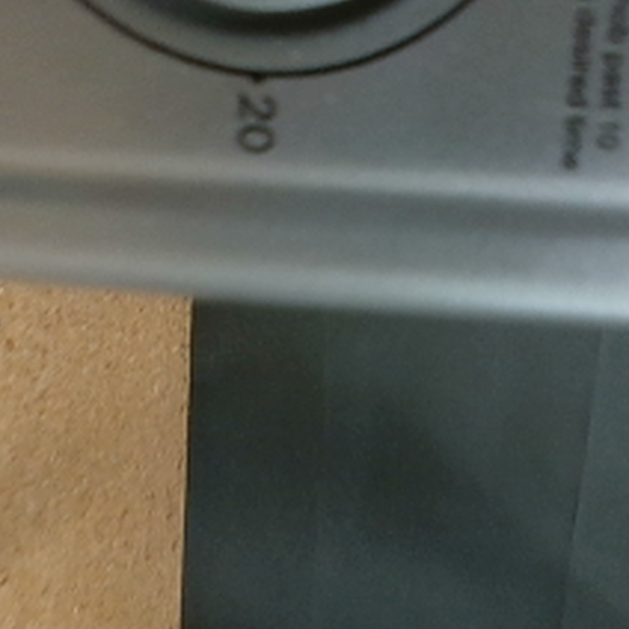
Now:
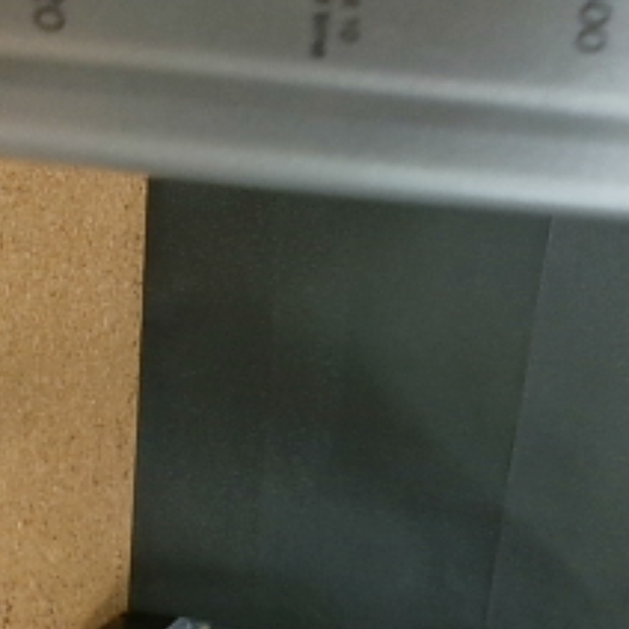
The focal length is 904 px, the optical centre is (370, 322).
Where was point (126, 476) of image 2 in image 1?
[175, 546]
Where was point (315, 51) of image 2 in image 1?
[568, 162]
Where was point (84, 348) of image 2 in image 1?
[136, 418]
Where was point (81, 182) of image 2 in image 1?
hidden
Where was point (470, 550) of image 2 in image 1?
[534, 614]
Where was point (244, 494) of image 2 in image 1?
[296, 560]
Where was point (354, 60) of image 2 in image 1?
[614, 171]
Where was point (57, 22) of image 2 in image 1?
[266, 141]
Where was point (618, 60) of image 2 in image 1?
out of view
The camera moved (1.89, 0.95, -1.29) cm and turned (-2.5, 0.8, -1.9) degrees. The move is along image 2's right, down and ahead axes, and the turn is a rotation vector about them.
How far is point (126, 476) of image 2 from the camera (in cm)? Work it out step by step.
In image 1: (175, 546)
Lens distortion: small
With the camera's turn undone = (175, 546) rotated by (2.5, -0.8, 1.9) degrees = (157, 498)
Parallax in x = 157 - 126 = 31 px
Pixels from centre = 157 - 370 = -213 px
Depth = (focal length * move right - pixels from centre * move ahead) / parallax = (904 * 1.89 - (-213) * (-1.29)) / 31 = (1708.56 - 274.77) / 31 = 1433.79 / 31 = 46.3 cm
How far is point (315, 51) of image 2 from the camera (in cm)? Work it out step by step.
In image 1: (568, 162)
Lens distortion: small
With the camera's turn undone = (568, 162) rotated by (2.5, -0.8, 1.9) degrees = (562, 128)
Parallax in x = 562 - 315 = 247 px
Pixels from centre = 562 - 370 = 192 px
Depth = (focal length * move right - pixels from centre * move ahead) / parallax = (904 * 1.89 - 192 * (-1.29)) / 247 = (1708.56 - (-247.68)) / 247 = 1956.24 / 247 = 7.9 cm
